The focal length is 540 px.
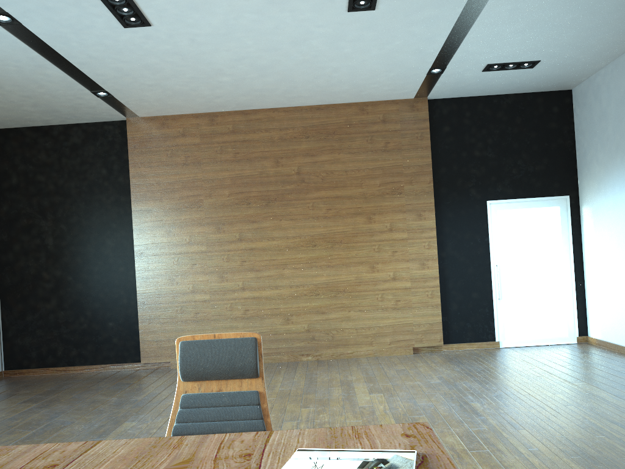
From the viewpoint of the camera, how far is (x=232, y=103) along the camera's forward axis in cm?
757

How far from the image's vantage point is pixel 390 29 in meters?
5.45

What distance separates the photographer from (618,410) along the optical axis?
4615mm

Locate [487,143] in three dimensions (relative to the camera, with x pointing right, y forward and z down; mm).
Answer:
(2569, 7945, -1708)

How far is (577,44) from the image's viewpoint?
616cm

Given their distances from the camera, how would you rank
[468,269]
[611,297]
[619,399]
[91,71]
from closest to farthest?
[619,399] → [91,71] → [611,297] → [468,269]

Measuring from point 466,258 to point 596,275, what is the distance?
5.80ft

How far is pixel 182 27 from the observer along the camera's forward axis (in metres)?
5.11

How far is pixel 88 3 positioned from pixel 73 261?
446 cm

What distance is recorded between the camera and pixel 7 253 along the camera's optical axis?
26.5ft

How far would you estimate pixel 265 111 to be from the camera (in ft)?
26.0

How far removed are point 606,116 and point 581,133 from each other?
2.28ft

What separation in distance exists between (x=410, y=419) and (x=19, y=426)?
376 centimetres

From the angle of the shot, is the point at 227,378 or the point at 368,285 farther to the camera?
the point at 368,285

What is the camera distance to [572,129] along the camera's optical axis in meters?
7.92

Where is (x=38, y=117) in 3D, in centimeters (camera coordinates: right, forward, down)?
(-389, 766, -201)

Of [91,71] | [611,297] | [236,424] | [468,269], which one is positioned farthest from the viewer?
[468,269]

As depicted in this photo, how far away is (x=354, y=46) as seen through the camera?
5830mm

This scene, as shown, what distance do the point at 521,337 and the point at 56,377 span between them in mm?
6799

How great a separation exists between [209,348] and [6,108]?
21.0 ft

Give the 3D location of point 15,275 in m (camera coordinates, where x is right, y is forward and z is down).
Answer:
(-4.44, 8.08, 0.23)

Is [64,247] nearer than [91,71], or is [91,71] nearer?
[91,71]
